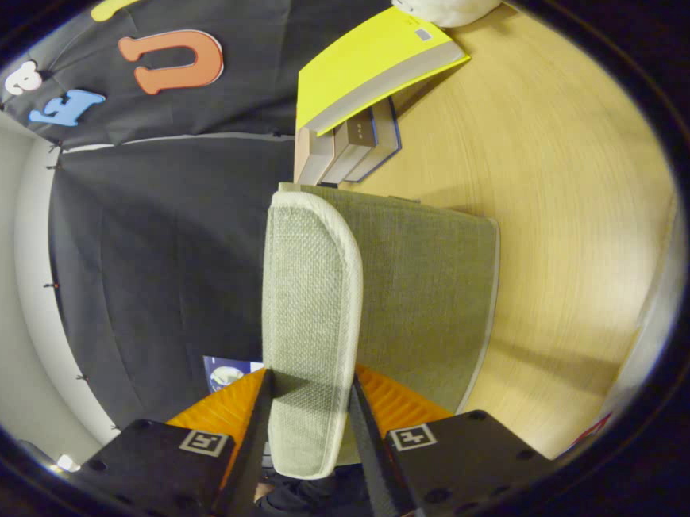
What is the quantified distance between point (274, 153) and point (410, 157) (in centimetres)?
63.7

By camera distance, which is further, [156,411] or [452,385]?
[156,411]

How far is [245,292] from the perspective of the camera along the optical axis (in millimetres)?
913

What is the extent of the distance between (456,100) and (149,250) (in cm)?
106.1

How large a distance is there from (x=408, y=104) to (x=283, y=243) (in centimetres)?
32.5

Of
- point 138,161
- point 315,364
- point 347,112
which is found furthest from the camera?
point 138,161

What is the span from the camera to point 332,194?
0.123 metres

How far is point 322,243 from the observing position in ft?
0.360

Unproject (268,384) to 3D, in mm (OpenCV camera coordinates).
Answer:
(-37, 75, 112)

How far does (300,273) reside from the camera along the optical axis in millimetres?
114

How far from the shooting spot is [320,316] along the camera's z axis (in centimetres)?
11.1

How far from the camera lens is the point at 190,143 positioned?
70.2cm

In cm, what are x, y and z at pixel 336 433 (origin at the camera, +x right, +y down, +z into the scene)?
(0.0, 11.0, 10.8)

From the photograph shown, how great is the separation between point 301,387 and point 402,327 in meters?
0.068

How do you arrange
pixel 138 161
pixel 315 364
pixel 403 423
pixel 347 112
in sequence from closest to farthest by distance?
pixel 403 423
pixel 315 364
pixel 347 112
pixel 138 161

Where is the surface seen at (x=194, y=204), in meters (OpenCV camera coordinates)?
(-0.530, -0.226, 0.785)

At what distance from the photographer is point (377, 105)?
0.314m

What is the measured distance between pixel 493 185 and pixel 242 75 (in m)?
0.616

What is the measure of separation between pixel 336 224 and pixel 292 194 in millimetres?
27

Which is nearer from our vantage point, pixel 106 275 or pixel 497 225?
pixel 497 225

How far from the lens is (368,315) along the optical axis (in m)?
0.131

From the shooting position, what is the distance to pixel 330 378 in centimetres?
10.9
